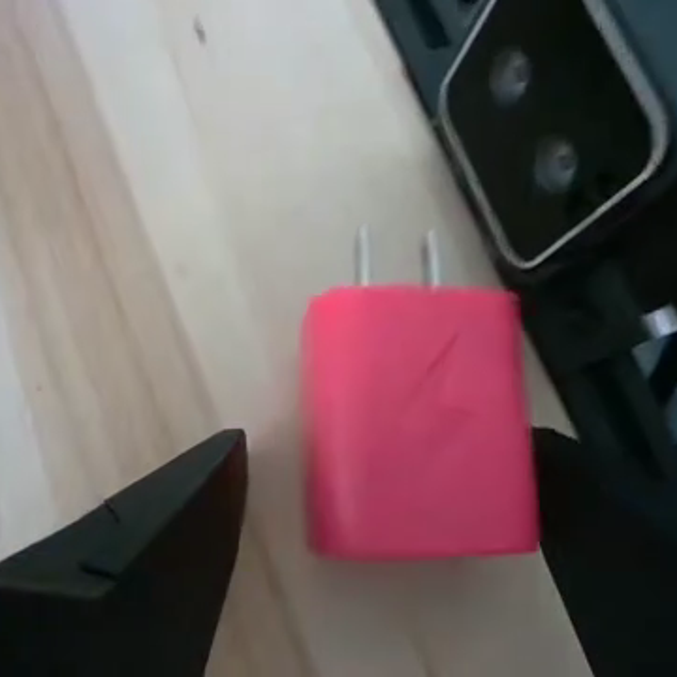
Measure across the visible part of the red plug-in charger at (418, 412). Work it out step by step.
Real span ≈ 3.8 cm
Edge pixels: (412, 286), (425, 556)
Span in the image = √((425 − 412)² + (556 − 286)²) = 270 px
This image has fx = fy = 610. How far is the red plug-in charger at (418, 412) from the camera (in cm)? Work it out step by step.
Depth = focal length × real span ÷ span in the image = 610 × 3.8 ÷ 270 = 8.6 cm
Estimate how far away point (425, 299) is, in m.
0.091
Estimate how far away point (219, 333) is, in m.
0.114
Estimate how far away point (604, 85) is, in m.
0.085
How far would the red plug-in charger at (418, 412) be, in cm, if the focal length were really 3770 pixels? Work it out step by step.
Depth = focal length × real span ÷ span in the image = 3770 × 3.8 ÷ 270 = 53.1 cm
